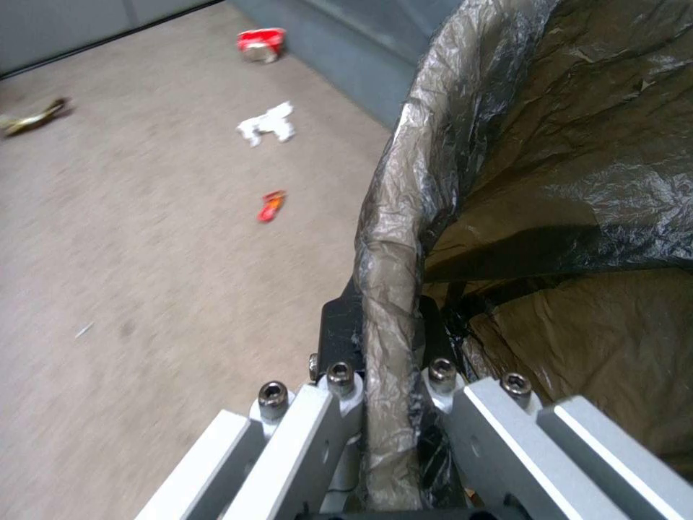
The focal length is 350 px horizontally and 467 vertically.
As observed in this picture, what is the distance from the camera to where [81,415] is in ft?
1.656

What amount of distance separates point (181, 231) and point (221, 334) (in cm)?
23.3

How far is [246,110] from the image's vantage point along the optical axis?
38.25 inches

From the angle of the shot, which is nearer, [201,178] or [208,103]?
[201,178]

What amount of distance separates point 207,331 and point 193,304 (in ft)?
0.188

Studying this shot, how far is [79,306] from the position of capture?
622 millimetres

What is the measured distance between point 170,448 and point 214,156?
55.3 cm

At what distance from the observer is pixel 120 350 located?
0.562 m

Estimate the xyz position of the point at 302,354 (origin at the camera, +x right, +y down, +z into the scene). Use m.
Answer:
(-0.067, 0.106, 0.545)

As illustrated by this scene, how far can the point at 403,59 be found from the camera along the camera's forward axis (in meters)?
0.775

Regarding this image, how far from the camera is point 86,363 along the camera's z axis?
1.813ft

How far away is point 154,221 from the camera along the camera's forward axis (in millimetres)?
737

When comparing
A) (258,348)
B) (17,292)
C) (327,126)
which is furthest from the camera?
(327,126)

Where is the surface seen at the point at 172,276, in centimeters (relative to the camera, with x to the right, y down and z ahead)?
(-32.0, 1.8, 65.1)

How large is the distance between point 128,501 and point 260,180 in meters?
0.517

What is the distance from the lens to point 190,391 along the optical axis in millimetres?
522

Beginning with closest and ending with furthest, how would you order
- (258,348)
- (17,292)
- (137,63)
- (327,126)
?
1. (258,348)
2. (17,292)
3. (327,126)
4. (137,63)

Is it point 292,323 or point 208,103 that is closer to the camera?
point 292,323

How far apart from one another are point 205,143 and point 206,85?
25.5cm

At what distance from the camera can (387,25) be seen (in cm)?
76.6

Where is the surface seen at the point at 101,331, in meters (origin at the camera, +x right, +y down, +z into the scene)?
(-0.408, 0.086, 0.586)

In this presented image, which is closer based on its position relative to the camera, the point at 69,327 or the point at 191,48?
the point at 69,327

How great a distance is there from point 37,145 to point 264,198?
29.13 inches
